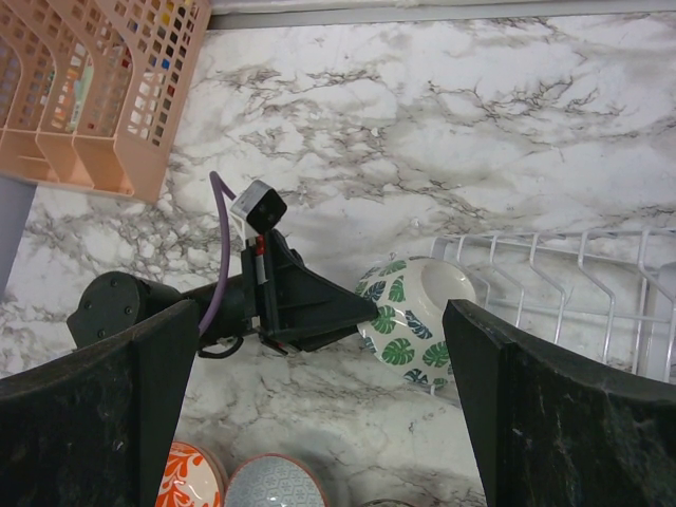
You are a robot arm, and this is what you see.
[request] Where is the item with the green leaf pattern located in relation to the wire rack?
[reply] The leaf-patterned item is at the left end of the wire rack, leaning against it.
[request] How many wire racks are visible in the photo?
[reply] One wire rack.
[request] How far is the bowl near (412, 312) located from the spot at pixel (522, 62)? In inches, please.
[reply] 12.3
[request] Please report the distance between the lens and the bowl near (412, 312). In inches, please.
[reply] 12.5
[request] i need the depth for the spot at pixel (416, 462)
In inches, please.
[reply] 16.2
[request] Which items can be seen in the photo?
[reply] The photo shows a robotic gripper, a leaf-patterned bowl or cup, a white wire rack, a peach-coloured plastic basket and some round dishes on a marble-patterned surface.
